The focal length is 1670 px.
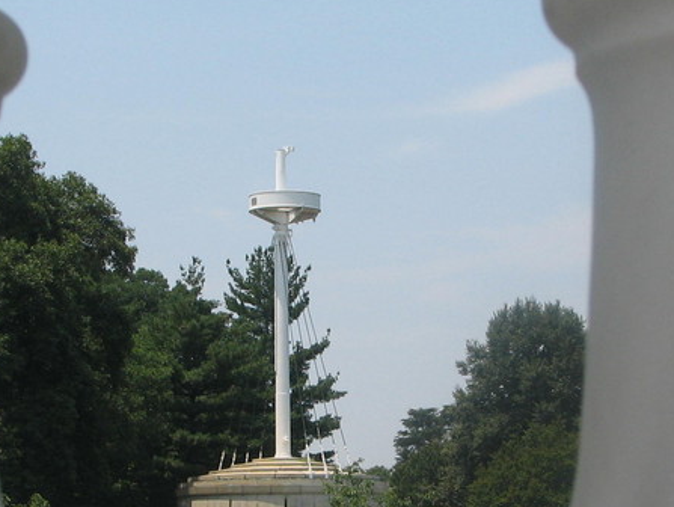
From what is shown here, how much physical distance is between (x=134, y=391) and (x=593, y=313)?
197 ft

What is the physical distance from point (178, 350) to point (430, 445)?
12491 millimetres

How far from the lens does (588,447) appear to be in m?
1.77

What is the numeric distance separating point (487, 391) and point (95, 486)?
29626 millimetres

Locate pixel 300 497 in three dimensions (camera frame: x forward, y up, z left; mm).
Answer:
(58040, -8527, 1268)

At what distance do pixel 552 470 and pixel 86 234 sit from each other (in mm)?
17593

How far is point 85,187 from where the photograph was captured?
53921mm

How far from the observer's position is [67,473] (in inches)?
1888

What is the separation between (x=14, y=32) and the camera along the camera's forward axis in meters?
2.10

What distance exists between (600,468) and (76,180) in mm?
52795

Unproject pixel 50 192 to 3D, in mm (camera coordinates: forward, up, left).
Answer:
(51587, 1879, 8851)

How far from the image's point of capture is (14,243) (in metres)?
46.6

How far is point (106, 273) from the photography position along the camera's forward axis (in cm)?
5878

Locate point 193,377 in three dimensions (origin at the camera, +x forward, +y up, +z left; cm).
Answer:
(7127, -534, 614)

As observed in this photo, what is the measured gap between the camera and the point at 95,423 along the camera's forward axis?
49093mm

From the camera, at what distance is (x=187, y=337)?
240 ft

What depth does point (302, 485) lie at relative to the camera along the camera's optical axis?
58.1 metres

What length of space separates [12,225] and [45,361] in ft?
14.4
